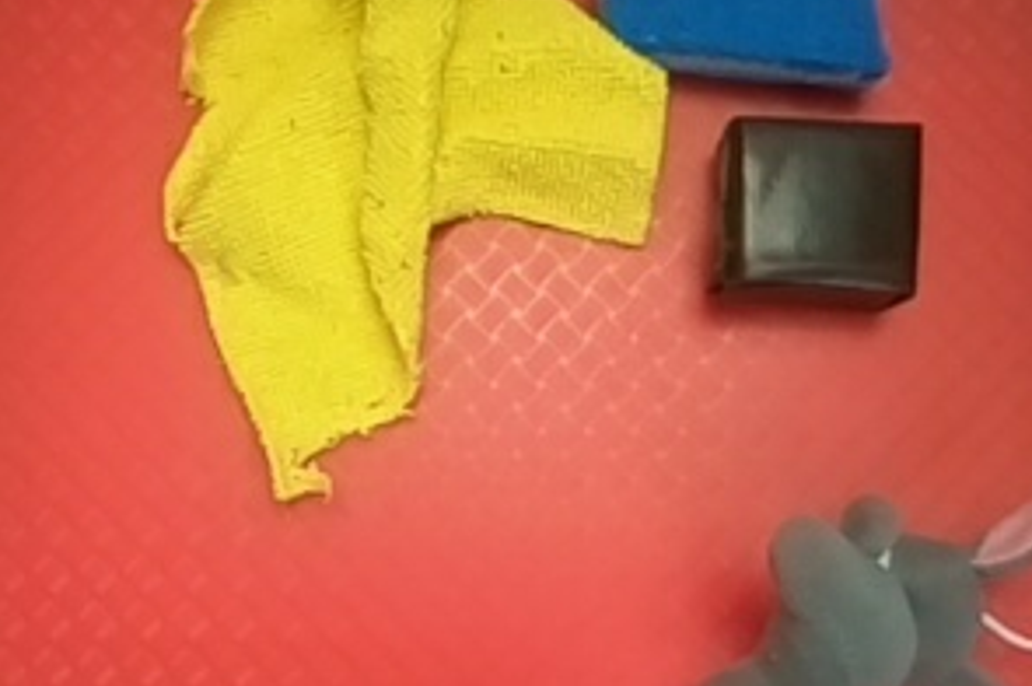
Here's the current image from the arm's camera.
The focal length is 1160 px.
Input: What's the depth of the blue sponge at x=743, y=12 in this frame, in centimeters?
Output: ~28.2 centimeters
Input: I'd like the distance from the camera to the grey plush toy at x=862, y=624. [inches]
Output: ~9.5 inches
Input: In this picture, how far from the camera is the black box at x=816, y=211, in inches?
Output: ~10.8 inches
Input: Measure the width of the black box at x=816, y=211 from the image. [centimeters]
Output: ~4.8 centimeters
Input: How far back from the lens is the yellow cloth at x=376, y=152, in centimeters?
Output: ~27.2 centimeters
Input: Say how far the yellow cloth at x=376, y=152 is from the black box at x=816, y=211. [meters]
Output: ~0.106 meters
